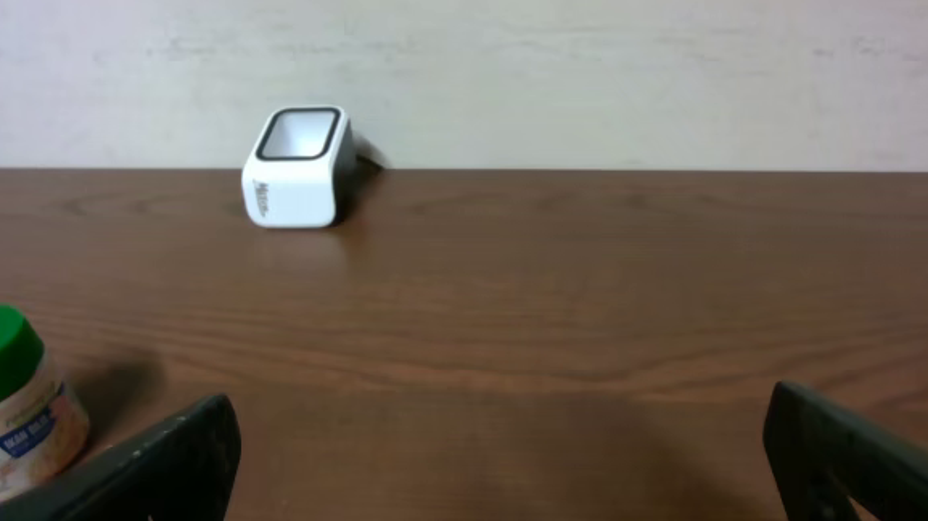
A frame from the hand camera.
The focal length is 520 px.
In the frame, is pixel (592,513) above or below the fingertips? Below.
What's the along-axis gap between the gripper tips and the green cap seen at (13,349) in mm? About 133 millimeters.
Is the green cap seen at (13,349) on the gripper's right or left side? Left.
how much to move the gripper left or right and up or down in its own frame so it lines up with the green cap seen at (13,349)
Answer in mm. 233 millimeters to the left; 79 millimeters down.
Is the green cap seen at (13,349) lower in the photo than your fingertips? No.
